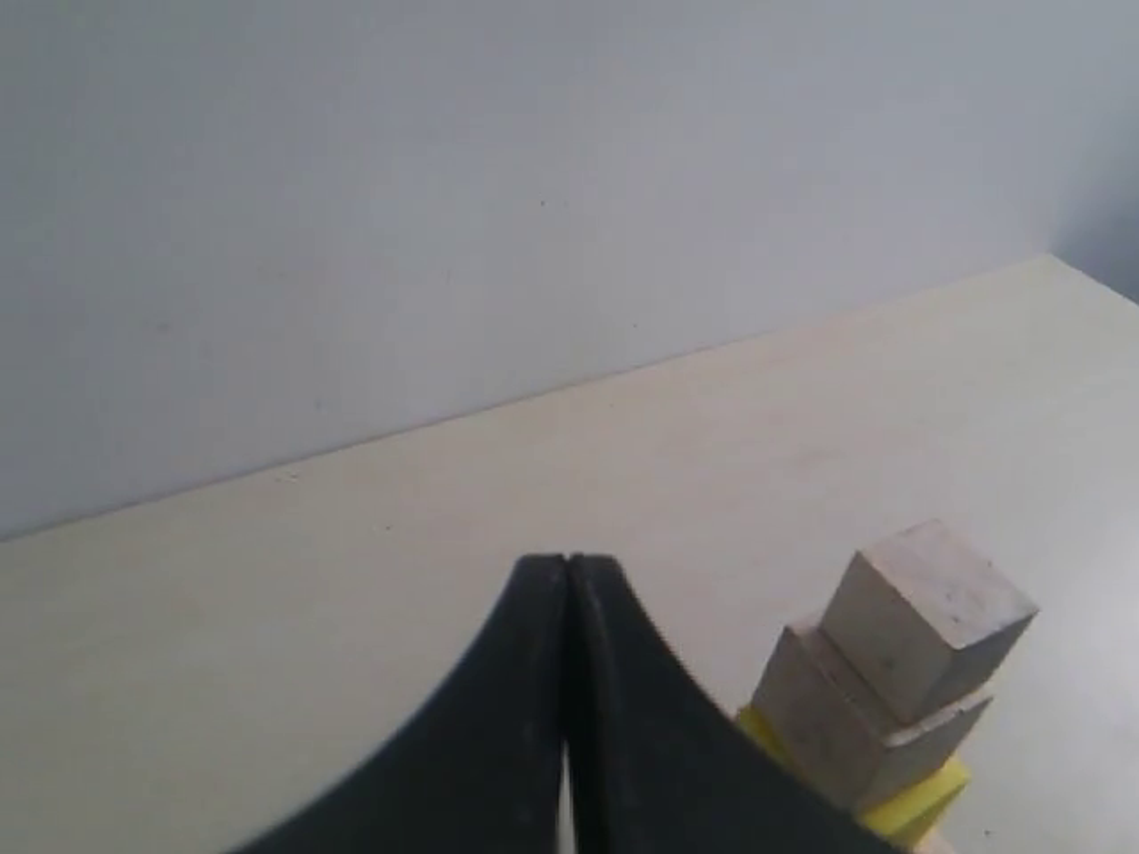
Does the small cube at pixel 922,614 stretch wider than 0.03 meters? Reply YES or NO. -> YES.
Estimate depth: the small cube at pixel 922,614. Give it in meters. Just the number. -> 0.255
